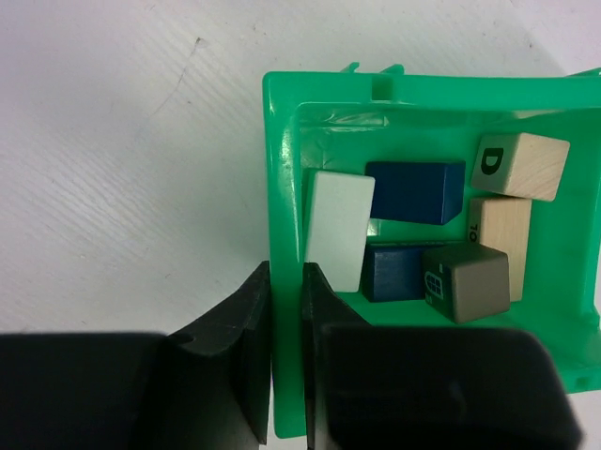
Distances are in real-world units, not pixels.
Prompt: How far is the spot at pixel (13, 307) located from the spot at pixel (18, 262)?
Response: Roughly 0.9 in

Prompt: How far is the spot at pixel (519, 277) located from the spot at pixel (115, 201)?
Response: Roughly 8.5 in

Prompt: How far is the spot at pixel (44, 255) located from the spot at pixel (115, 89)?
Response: Roughly 3.4 in

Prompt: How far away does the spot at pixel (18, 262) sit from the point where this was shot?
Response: Roughly 6.9 in

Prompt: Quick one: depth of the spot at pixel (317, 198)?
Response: Roughly 6.6 in

